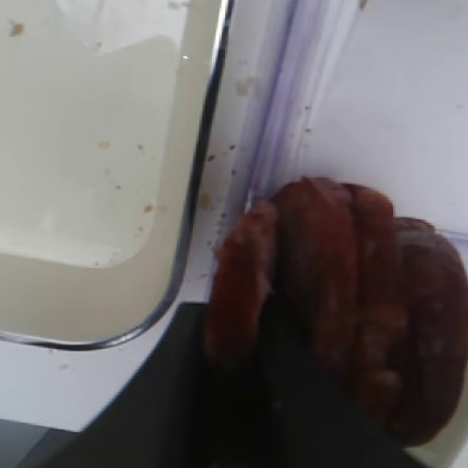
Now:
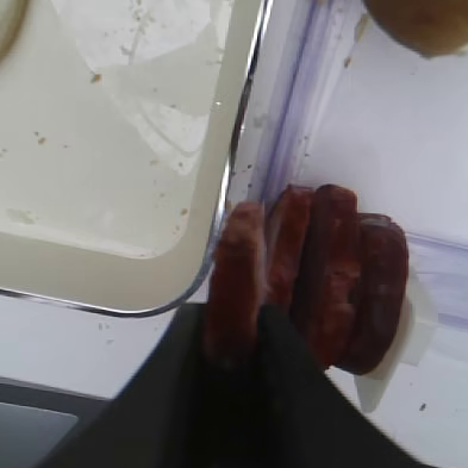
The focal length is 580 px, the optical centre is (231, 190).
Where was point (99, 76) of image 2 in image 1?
[21, 27]
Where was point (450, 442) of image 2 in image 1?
out of view
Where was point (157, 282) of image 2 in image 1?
[114, 301]
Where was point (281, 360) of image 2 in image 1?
on the gripper
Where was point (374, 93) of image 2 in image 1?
[400, 45]
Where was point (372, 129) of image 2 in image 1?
[396, 94]
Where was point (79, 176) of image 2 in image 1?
[5, 164]
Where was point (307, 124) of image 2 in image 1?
[309, 89]
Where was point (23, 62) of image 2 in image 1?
out of view
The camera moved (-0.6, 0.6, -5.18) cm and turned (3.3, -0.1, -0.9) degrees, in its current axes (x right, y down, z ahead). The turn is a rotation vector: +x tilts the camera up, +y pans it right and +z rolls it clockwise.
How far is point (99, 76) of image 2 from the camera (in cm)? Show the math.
Match in image 1: (21, 27)
Lens distortion: small
Without the rotation = (21, 27) rotated by (-3.3, 0.1, 0.9) degrees = (27, 59)
Disparity in x = 27 - 99 = -72 px
Pixels from centre = 27 - 231 = -204 px
Depth = (focal length * move right - pixels from centre * move ahead) / disparity = (580 * (-0.6) - (-204) * (-5.18)) / (-72) = (-348 - 1056.72) / (-72) = -1404.72 / (-72) = 19.5 cm
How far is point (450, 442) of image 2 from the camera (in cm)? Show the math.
Match in image 1: out of view, so can't triangulate
Depth by eye ~ 25.5 cm
